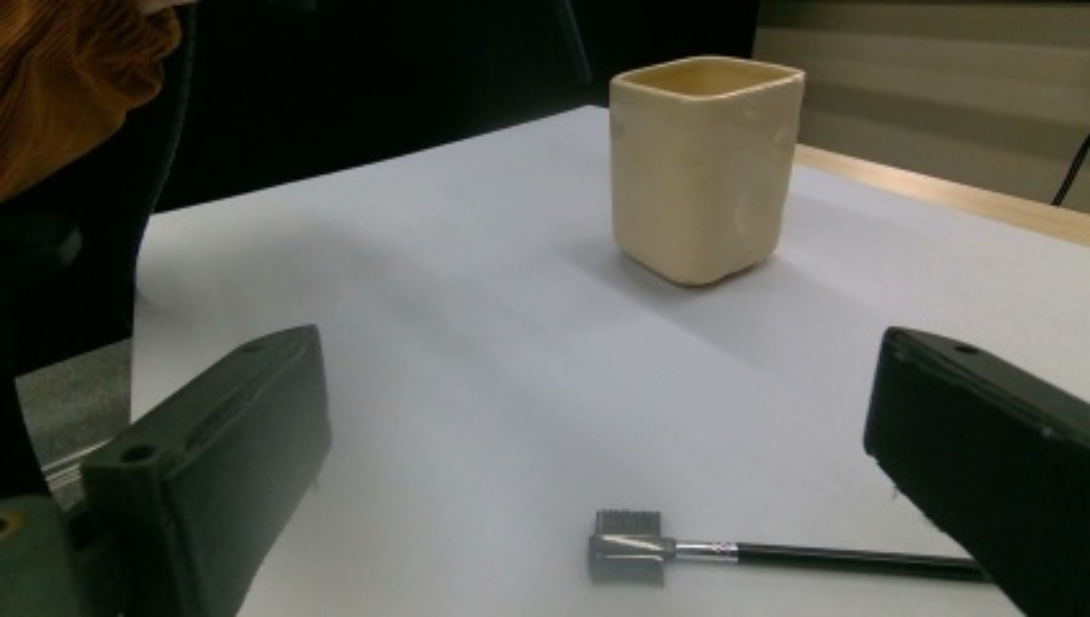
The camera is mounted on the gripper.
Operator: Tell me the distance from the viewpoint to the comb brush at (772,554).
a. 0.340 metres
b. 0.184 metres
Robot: b. 0.184 metres
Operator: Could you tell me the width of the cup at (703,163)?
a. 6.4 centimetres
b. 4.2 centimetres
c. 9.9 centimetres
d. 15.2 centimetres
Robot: c. 9.9 centimetres
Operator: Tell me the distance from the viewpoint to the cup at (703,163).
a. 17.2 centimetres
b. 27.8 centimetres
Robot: b. 27.8 centimetres
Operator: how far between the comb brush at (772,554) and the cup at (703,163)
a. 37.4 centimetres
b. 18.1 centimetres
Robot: b. 18.1 centimetres
